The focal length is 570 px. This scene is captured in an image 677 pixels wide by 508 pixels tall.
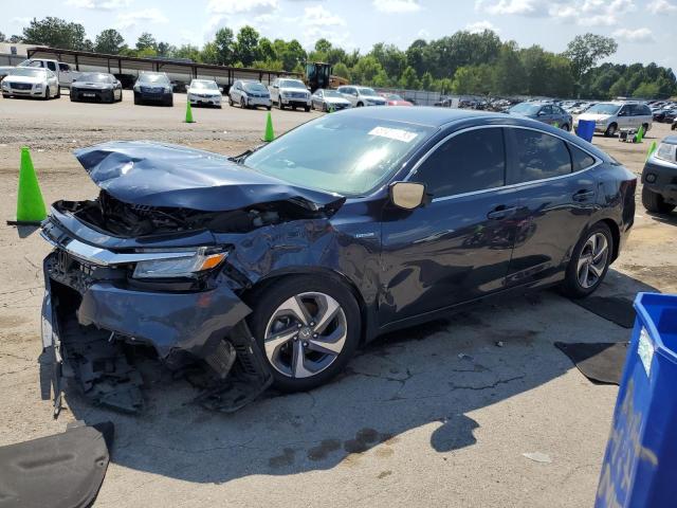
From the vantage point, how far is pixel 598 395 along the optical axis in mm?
3793

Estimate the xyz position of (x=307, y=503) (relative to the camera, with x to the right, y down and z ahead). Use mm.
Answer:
(-143, 1145, 2631)

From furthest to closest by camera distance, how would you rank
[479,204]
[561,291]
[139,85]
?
[139,85] → [561,291] → [479,204]

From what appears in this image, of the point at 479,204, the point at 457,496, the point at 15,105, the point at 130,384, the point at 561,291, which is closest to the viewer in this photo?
the point at 457,496

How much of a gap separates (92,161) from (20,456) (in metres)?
1.84

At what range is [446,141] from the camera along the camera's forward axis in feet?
13.4

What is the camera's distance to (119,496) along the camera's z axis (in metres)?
2.59

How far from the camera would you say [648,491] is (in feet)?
5.71

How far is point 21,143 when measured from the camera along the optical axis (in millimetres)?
12070

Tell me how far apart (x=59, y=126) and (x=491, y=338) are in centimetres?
1438

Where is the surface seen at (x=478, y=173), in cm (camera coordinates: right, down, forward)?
(104, -60, 427)

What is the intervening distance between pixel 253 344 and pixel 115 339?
2.71 feet

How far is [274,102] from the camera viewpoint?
33.8 metres

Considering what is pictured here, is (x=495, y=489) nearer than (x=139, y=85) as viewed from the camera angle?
Yes

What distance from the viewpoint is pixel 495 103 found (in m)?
73.8

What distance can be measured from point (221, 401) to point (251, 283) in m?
0.72

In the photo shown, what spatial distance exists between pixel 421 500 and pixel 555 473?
78cm

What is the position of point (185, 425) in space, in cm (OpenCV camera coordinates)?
(-84, 94, 313)

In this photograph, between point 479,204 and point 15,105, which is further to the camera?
point 15,105

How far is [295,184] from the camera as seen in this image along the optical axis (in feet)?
12.7

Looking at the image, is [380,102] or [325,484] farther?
[380,102]

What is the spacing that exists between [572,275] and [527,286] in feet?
2.43

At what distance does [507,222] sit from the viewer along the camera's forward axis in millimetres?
4332
